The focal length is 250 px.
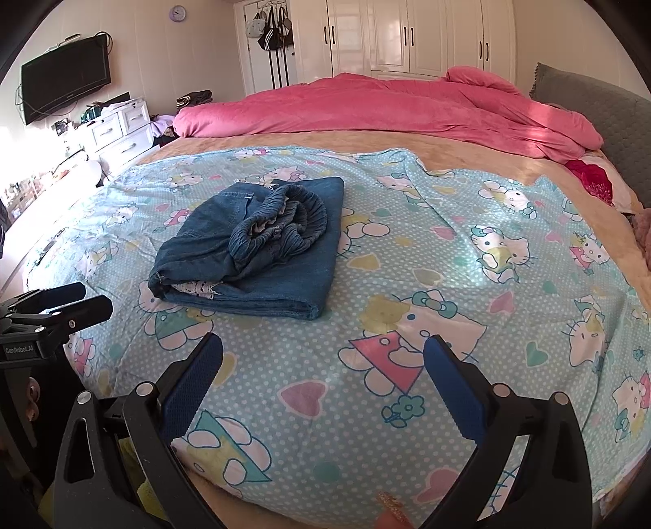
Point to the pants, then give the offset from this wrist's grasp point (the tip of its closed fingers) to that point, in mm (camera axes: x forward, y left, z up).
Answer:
[260,248], offset (92, 57, 54)

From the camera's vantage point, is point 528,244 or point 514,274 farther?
point 528,244

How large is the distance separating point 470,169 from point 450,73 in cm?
71.3

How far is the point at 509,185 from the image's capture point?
357 mm

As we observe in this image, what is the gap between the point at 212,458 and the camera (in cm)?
12.5

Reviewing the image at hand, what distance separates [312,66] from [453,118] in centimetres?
226.5

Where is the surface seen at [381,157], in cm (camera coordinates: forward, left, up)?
(45.8, -11.7, 22.2)

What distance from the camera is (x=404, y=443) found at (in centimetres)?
12.3

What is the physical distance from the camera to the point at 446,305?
0.200m

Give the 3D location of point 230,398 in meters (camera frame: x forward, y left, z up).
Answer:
(0.156, 0.068, -0.096)

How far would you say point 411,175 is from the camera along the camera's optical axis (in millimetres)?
389

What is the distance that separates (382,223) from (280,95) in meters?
0.778

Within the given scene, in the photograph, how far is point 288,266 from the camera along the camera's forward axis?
9.22 inches

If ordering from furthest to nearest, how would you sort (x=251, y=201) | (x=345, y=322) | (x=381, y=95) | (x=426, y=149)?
(x=381, y=95) → (x=426, y=149) → (x=251, y=201) → (x=345, y=322)

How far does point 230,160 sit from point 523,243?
61.0 cm

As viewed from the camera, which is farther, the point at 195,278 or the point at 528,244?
the point at 528,244

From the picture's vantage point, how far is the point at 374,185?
380 mm

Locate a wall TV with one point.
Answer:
(65, 77)

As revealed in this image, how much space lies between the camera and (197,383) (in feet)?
0.263
